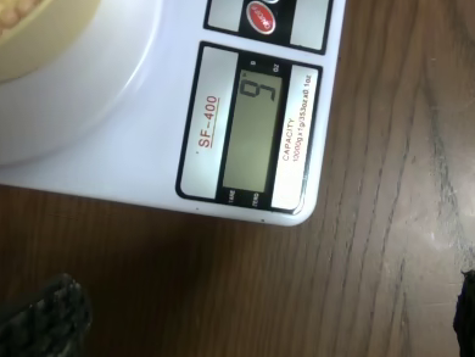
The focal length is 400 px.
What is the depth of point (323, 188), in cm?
19.3
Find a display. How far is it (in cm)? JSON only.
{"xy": [256, 124], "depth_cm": 17.4}
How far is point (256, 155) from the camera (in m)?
0.174
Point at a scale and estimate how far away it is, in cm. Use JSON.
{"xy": [104, 100], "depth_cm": 15.8}
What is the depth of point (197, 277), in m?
0.186
